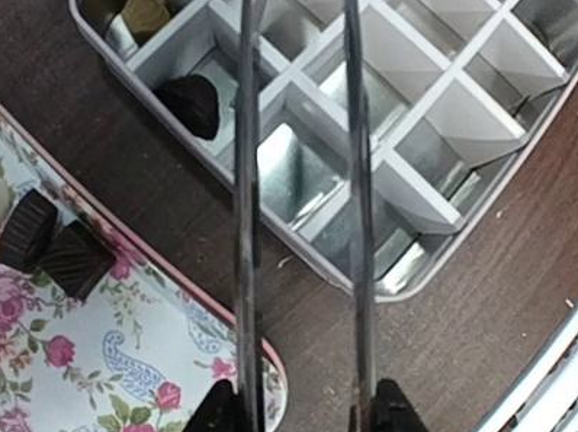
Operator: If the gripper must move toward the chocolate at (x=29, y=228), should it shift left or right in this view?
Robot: Left.
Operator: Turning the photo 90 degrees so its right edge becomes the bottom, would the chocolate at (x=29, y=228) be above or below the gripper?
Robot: Above.
